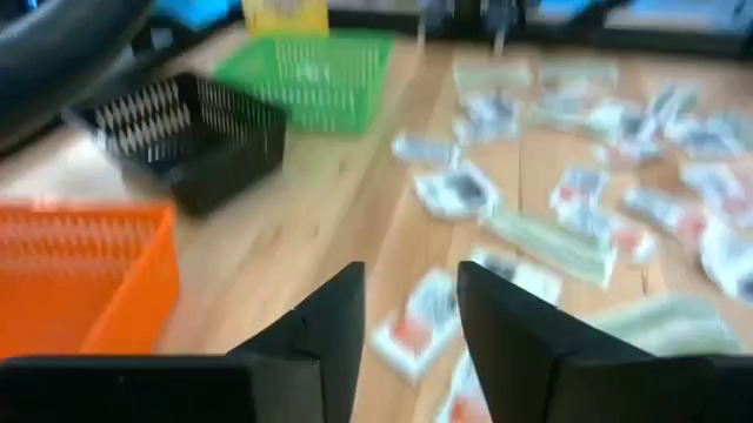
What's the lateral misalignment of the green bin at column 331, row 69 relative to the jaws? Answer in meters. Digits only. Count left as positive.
+0.066
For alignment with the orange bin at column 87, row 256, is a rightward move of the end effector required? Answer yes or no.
No
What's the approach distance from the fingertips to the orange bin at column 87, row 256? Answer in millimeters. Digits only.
113
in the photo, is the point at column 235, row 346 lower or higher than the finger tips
Lower
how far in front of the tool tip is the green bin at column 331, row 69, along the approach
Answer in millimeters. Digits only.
367
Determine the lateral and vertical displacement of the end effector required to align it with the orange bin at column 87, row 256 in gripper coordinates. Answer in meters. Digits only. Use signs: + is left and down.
[+0.191, +0.048]
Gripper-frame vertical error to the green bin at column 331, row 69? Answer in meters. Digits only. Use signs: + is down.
-0.063
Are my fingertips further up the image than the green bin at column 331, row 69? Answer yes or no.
No
